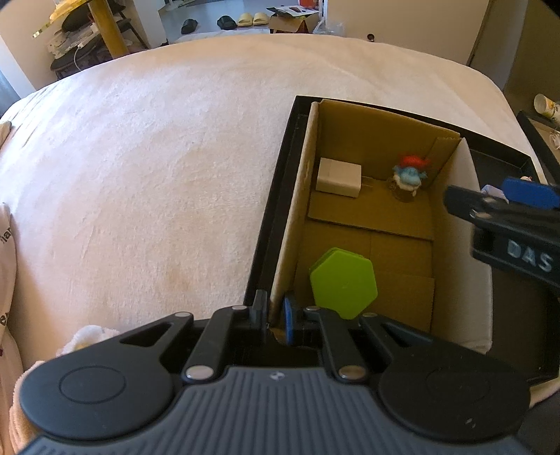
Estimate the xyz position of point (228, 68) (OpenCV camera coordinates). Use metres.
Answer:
(-0.092, -0.323, 0.427)

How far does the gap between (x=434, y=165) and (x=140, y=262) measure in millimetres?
343

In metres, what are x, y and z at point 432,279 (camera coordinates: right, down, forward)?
(0.159, 0.045, 0.229)

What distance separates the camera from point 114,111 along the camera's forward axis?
1.349ft

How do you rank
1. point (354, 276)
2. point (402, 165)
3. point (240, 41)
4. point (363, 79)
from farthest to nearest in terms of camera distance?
point (240, 41), point (363, 79), point (402, 165), point (354, 276)

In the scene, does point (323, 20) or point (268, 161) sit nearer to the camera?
point (268, 161)

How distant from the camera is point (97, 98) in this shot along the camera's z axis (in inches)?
17.74

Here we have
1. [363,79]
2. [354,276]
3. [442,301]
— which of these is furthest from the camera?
[363,79]

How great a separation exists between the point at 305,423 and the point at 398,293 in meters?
0.22

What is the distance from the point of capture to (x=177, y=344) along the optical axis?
71mm

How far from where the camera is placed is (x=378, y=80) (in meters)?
0.39

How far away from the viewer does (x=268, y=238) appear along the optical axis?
0.867 ft

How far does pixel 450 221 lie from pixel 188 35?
81.32 inches

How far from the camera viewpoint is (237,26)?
55.84 inches

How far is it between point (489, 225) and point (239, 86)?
42.5 cm

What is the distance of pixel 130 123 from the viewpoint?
383 millimetres

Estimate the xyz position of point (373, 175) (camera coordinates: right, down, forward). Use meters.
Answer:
(0.111, -0.068, 0.278)

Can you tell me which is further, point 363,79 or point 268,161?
point 363,79

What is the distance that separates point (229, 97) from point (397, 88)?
11.58 inches

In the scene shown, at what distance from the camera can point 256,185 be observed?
0.30 m

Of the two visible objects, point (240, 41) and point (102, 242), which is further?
point (240, 41)

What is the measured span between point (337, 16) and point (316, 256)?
149.0 cm

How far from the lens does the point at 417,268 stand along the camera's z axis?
0.789 feet
